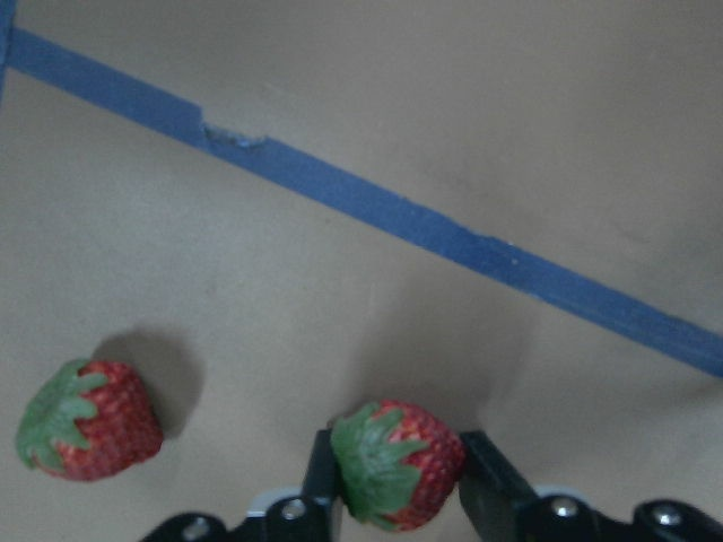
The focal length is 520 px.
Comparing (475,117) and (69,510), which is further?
(69,510)

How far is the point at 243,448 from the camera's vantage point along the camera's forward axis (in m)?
0.16

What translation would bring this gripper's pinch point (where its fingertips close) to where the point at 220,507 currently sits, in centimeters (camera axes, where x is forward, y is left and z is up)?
(0.6, 5.7, -1.7)

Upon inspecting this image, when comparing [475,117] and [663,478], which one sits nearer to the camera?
[475,117]

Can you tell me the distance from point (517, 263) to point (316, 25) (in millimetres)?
72

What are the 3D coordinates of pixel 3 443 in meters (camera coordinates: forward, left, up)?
(0.169, 0.116, -0.055)

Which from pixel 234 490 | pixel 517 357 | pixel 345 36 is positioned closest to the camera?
pixel 345 36

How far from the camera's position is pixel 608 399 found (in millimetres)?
138

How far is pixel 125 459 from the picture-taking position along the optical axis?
13.8 centimetres

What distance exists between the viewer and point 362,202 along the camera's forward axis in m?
0.13

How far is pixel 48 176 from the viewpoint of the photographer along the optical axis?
0.14 m

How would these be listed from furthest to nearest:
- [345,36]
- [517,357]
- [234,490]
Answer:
1. [234,490]
2. [517,357]
3. [345,36]

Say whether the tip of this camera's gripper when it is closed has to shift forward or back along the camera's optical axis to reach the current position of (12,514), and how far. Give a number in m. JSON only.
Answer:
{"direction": "forward", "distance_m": 0.019}

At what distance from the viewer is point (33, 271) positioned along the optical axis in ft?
0.48

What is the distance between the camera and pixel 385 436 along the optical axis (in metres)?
0.13

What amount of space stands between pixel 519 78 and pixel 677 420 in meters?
0.10

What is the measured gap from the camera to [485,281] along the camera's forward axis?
131 millimetres

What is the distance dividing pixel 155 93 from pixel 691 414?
0.518 ft

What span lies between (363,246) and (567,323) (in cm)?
5.5

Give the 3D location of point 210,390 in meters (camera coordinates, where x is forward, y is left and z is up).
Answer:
(0.152, 0.044, -0.034)

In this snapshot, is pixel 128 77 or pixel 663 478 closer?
pixel 128 77

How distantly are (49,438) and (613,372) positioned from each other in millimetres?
143

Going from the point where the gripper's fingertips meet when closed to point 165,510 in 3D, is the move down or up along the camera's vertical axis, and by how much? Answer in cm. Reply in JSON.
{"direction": "down", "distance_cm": 2.0}

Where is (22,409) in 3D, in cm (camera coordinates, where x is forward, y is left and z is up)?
(16.3, 10.6, -4.3)

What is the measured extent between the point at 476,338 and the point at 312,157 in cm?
6.2

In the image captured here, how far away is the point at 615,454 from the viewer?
144 mm

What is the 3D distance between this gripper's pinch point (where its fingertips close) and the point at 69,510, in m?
0.11
